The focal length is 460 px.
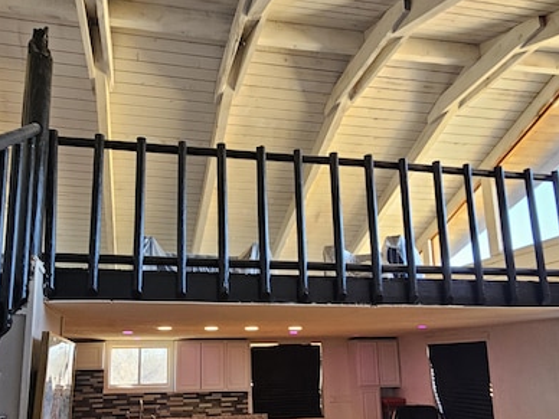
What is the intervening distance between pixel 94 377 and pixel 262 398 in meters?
2.34

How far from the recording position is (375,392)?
6.50 m

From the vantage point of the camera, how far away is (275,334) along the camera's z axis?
5.80 m

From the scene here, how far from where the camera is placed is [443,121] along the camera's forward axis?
17.9 feet

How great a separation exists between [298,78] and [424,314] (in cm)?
294

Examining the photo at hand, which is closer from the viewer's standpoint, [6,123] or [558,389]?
[558,389]

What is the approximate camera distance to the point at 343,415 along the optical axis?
647cm

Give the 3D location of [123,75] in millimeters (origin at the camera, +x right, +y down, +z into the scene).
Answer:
(-1659, -1390, 4902)

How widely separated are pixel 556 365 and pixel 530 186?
6.26ft

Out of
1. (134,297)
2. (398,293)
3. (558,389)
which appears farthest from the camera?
(558,389)

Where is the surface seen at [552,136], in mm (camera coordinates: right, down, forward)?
(3049, -789, 5623)

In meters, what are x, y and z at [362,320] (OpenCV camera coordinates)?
(0.68, 0.94, 3.84)

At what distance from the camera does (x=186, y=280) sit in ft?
8.55

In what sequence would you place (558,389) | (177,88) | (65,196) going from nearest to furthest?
(558,389) < (177,88) < (65,196)

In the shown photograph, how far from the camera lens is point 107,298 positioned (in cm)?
246

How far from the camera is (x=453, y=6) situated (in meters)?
4.16

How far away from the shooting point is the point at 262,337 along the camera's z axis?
631cm

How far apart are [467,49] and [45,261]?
4.54 m

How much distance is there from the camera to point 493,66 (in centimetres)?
473

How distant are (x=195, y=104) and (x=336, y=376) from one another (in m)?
4.25

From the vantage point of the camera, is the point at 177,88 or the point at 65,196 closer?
the point at 177,88

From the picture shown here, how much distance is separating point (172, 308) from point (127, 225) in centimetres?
416
